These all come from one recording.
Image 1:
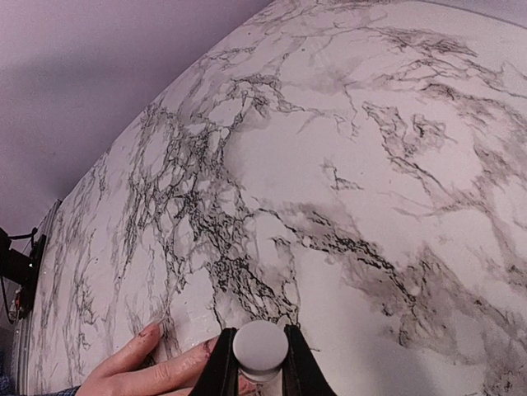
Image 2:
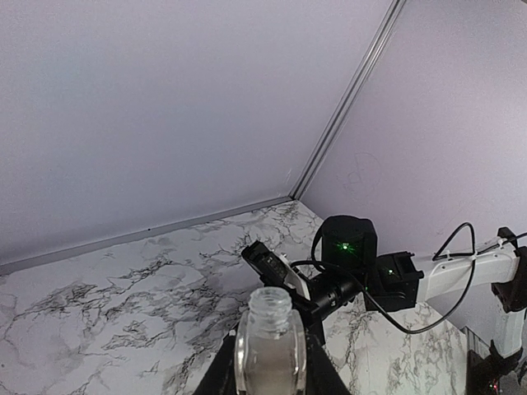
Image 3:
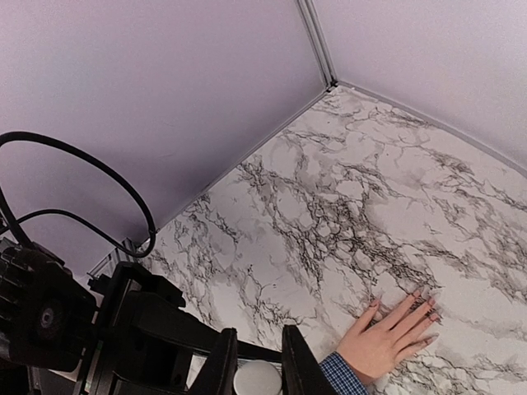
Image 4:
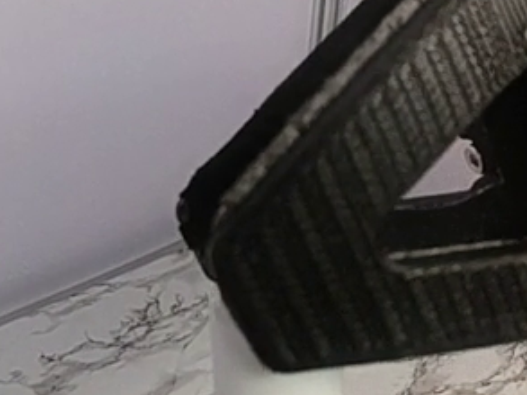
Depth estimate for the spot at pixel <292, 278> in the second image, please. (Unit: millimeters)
314

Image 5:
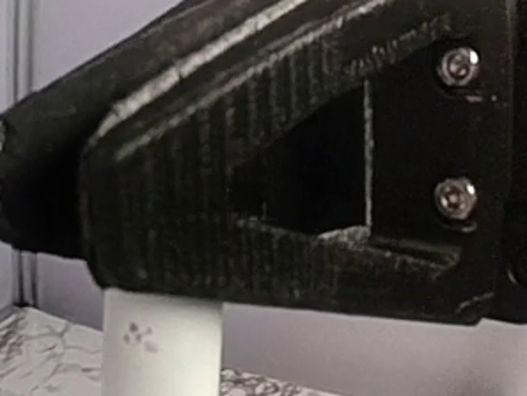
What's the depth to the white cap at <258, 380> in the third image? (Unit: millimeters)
75

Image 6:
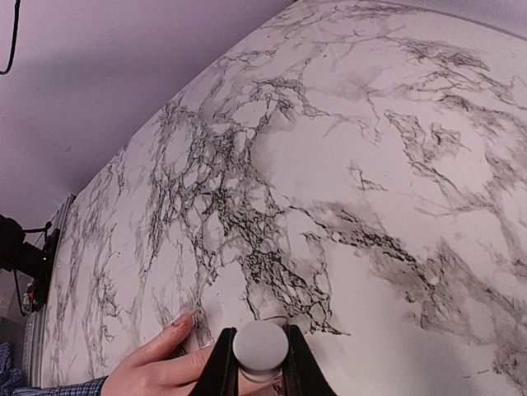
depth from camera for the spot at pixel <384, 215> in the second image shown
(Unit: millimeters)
792

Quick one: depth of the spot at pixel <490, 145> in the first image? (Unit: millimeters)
117

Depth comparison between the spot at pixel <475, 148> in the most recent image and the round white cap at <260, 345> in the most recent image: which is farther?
spot at pixel <475, 148> in the most recent image

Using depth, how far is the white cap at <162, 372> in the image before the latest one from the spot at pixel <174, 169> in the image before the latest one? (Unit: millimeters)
29

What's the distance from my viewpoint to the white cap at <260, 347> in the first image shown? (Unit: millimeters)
73

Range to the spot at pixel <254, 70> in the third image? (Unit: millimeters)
650

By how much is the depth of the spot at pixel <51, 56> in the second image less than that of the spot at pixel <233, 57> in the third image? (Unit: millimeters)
390

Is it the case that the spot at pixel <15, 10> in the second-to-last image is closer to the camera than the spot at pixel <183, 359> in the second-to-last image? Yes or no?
no

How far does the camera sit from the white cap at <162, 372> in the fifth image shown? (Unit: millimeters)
76

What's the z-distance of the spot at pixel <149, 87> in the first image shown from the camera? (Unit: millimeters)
538

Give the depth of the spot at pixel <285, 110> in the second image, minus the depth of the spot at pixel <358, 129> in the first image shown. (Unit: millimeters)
442

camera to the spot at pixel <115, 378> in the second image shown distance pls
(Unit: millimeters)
246

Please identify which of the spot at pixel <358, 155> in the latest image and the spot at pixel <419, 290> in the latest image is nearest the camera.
spot at pixel <419, 290> in the latest image

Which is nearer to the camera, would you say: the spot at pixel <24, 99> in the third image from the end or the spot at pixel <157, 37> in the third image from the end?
spot at pixel <24, 99> in the third image from the end

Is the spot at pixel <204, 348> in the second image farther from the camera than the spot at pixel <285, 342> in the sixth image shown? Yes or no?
yes

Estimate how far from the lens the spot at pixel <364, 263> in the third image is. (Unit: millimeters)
425

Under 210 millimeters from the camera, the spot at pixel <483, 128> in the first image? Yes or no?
yes

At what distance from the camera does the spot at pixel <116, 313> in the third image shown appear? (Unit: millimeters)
131

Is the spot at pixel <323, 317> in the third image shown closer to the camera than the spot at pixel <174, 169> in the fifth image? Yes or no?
no

